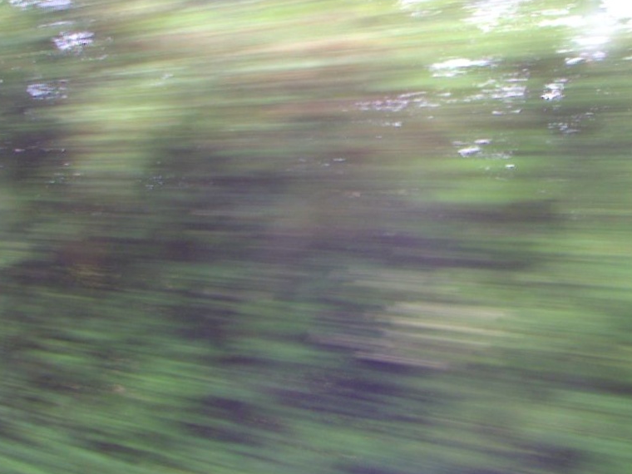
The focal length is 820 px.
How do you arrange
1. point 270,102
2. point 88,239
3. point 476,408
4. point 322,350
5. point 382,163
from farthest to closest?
1. point 88,239
2. point 322,350
3. point 476,408
4. point 270,102
5. point 382,163

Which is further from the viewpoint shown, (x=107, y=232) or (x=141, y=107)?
(x=107, y=232)

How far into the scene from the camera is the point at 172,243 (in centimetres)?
505

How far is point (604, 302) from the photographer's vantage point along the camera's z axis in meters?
3.19

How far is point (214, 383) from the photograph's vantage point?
4787 mm

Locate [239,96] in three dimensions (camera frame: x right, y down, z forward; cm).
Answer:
(-30, -53, 345)

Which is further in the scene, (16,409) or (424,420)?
(16,409)

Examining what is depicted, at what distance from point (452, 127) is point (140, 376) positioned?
2624mm

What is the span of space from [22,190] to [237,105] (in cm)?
229

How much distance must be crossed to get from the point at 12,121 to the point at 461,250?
3497 mm

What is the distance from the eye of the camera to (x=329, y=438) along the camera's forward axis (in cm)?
376

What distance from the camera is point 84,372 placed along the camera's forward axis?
17.1ft

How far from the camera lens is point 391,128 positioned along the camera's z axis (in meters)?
3.12

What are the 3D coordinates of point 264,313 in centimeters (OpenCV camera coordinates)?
(-28, 42, 466)

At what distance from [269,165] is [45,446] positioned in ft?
8.39

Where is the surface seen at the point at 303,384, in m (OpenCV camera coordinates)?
(-0.07, 0.75, 4.32)

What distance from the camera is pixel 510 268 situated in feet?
12.9

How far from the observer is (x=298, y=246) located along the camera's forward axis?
4.39m

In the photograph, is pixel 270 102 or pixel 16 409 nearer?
pixel 270 102

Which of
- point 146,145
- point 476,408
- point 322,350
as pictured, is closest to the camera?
point 476,408

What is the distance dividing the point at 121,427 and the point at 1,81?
1965mm

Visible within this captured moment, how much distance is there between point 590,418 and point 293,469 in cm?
183

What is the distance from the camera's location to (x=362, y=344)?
158 inches
